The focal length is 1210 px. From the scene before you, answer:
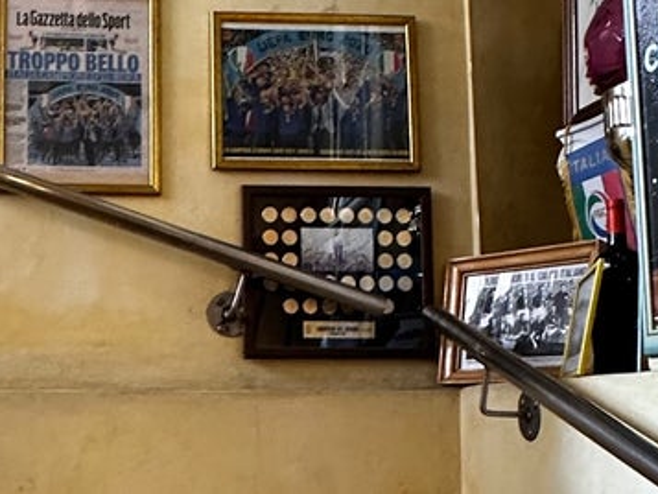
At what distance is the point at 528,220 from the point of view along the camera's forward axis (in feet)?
7.25

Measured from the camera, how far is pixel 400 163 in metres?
2.17

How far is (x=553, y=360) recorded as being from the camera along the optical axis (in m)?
1.87

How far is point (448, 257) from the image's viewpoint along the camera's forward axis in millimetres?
2174

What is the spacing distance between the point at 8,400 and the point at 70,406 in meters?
0.10

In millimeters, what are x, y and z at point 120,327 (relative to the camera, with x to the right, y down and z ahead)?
(-353, 136, 2041)

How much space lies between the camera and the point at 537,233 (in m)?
2.20

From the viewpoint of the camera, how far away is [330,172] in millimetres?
2138

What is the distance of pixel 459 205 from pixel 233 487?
2.11 ft

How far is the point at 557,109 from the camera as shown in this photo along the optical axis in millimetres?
2239

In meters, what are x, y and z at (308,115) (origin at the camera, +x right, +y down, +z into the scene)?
(-0.04, -0.23, 2.15)

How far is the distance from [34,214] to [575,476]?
3.25 feet

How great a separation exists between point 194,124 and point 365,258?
1.25 ft

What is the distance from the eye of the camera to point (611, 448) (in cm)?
138

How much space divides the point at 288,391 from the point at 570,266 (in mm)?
516

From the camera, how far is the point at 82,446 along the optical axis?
77.6 inches

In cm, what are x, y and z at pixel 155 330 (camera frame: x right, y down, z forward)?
(-29, 14, 205)

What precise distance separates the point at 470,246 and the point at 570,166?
24 cm
